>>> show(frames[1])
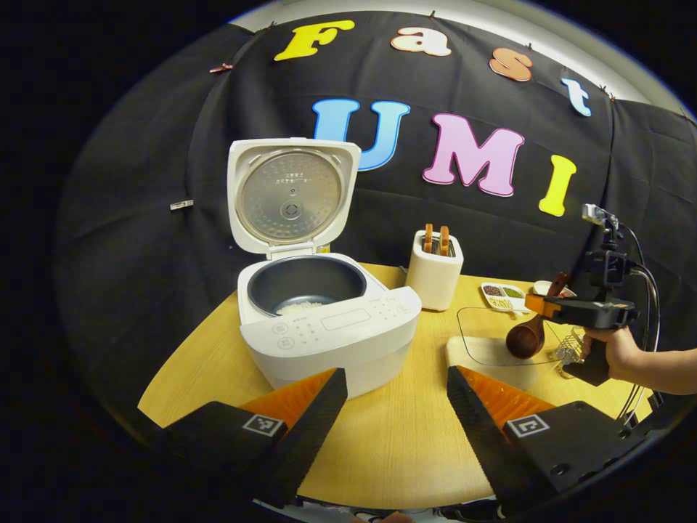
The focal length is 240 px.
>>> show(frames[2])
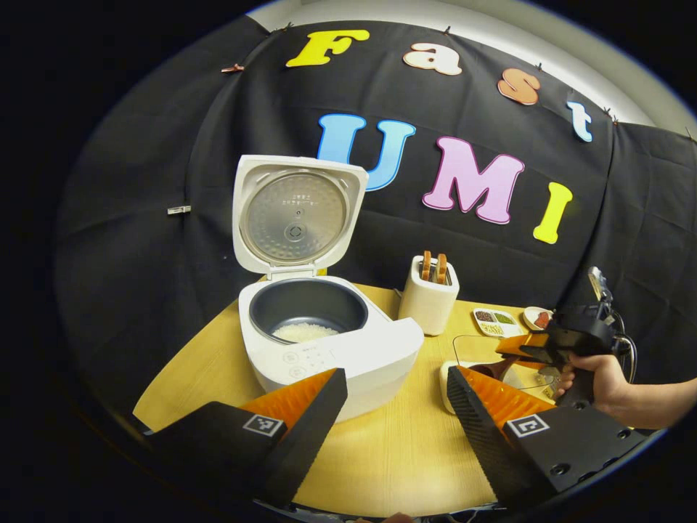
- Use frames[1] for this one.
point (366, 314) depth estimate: 24.8 cm.
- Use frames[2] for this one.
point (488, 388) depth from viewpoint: 9.5 cm.
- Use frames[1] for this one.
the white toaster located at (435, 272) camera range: 49.1 cm.
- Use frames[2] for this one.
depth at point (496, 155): 61.2 cm.
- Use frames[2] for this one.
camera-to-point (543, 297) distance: 75.1 cm.
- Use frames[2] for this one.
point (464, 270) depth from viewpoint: 76.9 cm.
